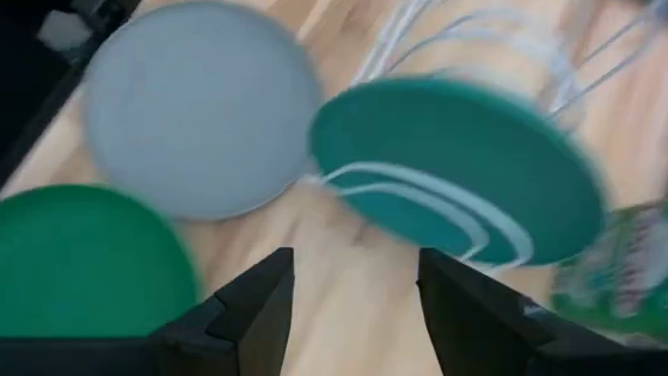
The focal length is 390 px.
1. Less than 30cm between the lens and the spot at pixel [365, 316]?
Nope.
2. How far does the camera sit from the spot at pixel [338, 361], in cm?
41.7
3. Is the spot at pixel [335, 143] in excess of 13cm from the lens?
Yep.
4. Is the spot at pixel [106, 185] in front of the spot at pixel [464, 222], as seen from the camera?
Nope.
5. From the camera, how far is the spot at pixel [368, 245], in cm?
45.0
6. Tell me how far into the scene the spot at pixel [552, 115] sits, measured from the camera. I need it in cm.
51.5
